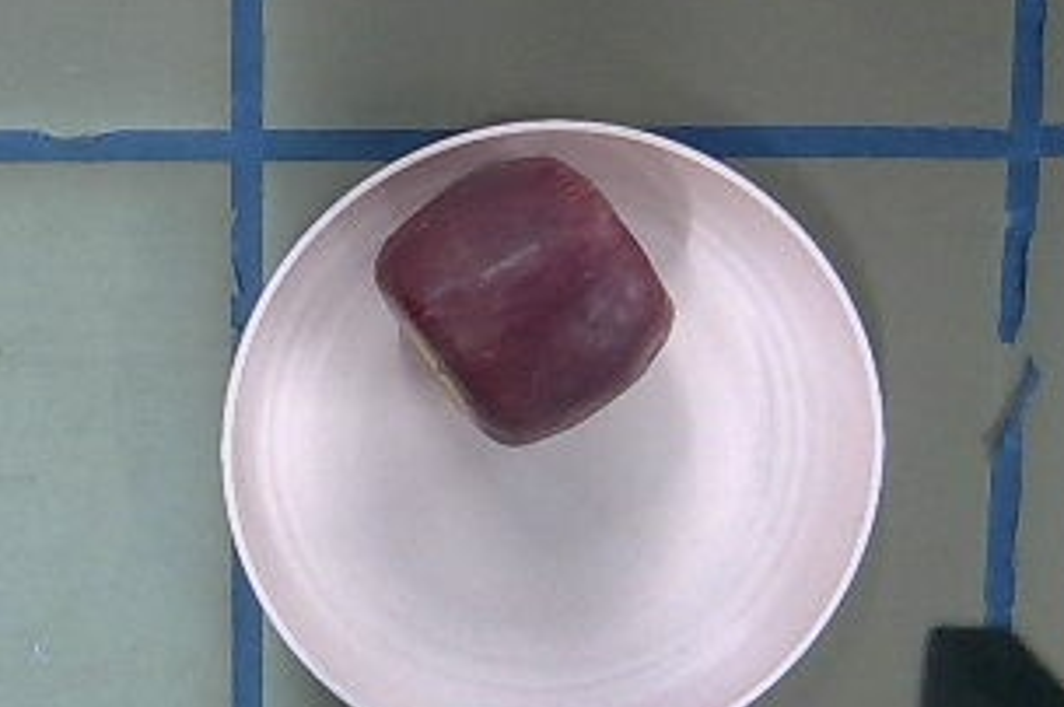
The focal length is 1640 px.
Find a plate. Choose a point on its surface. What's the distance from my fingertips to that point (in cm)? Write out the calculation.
Where the fingertips would meet: pixel (423, 678), depth ≈ 15.9 cm
Plate: pixel (575, 600), depth ≈ 51.6 cm
Ahead = object depth - fingertip depth = 51.6 - 15.9 = 35.7 cm
Right of the fingertips ≈ 7.4 cm
Down from the fingertips ≈ 6.2 cm
Distance = sqrt(ahead^2 + right^2 + down^2) = sqrt(35.7^2 + 7.4^2 + 6.2^2) = 37.0 cm
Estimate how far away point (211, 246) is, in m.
0.506
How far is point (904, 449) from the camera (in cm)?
51.4
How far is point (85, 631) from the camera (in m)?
0.520
